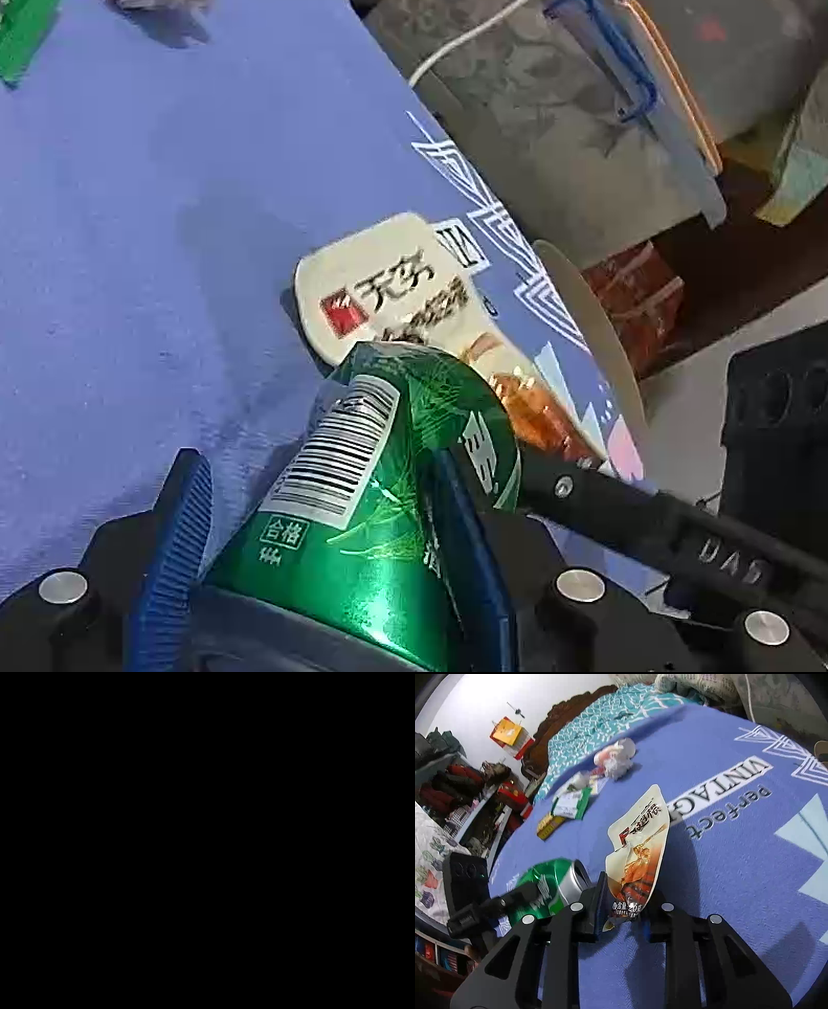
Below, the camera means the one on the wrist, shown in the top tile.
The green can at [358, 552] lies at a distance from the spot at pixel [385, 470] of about 0.020 meters.
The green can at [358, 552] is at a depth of 0.095 meters.
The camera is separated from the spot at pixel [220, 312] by 0.186 meters.
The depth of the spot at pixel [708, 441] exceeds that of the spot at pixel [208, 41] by 0.907 meters.
